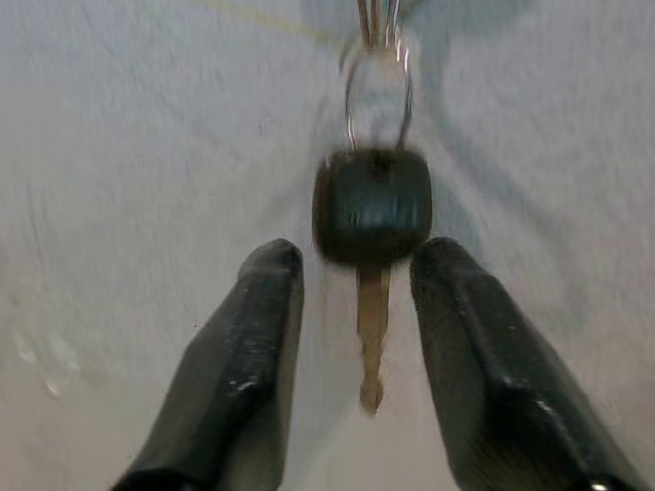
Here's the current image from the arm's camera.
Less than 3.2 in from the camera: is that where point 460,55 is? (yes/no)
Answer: no
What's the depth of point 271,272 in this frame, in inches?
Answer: I'd estimate 3.3 in.
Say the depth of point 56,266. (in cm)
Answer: That's 21.6 cm.
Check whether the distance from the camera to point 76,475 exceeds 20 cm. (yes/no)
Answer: yes
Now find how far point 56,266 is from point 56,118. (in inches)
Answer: Somewhere around 3.1 in.
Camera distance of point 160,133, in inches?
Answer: 6.5 in.
